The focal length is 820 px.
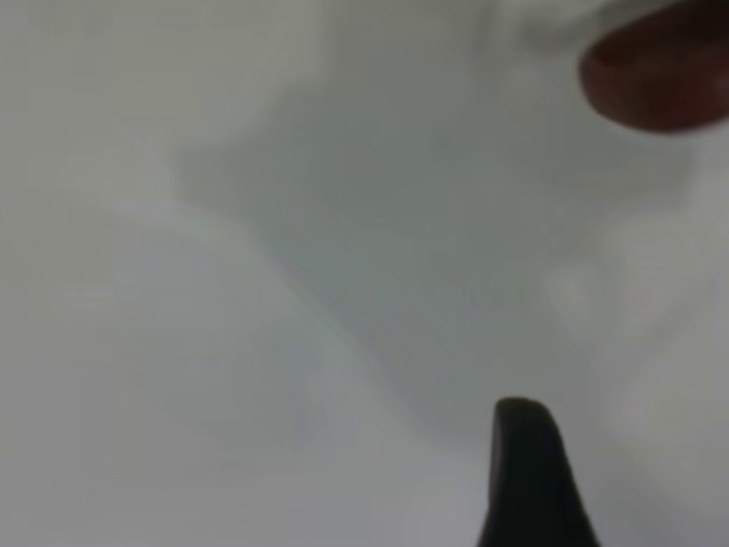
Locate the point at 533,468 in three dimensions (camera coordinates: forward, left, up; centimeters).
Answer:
(10.2, -2.1, -2.4)

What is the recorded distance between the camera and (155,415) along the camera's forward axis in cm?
27.7

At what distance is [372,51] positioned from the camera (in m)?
0.223

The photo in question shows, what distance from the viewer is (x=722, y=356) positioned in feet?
0.852

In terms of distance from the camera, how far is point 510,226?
0.242 m

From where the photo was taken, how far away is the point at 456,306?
0.836 ft

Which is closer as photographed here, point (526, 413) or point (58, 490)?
point (526, 413)

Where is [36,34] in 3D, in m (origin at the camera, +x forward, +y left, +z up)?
(0.230, 0.090, 0.066)

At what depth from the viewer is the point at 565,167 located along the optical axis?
0.768 feet

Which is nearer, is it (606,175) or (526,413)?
(526,413)

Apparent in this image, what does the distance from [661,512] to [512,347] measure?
0.086 meters

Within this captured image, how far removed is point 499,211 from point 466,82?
40 mm

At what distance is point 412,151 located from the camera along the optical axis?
0.766ft

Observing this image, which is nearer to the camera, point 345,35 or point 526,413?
point 526,413

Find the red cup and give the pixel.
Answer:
(685, 70)

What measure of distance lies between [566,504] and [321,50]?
0.522 ft

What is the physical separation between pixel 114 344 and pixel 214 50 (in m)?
0.102

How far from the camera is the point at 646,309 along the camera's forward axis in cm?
25.4
